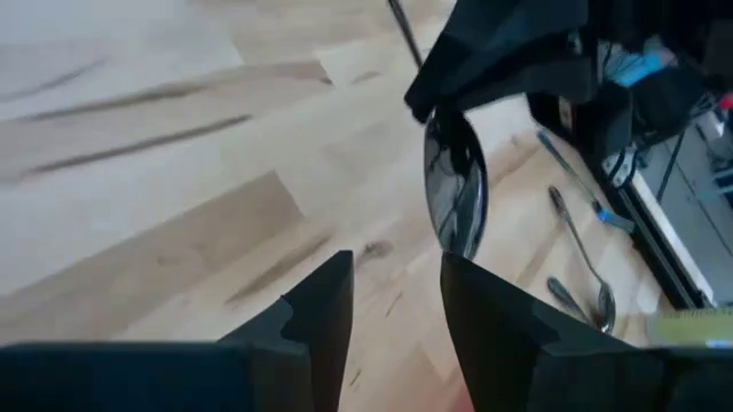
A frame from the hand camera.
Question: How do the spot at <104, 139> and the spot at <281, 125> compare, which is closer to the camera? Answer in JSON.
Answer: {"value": "spot at <104, 139>"}

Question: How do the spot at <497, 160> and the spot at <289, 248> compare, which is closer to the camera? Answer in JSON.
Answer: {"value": "spot at <289, 248>"}

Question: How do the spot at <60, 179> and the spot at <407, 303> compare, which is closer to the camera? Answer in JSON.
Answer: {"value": "spot at <60, 179>"}

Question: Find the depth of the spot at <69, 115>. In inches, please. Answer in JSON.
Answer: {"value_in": 8.7}

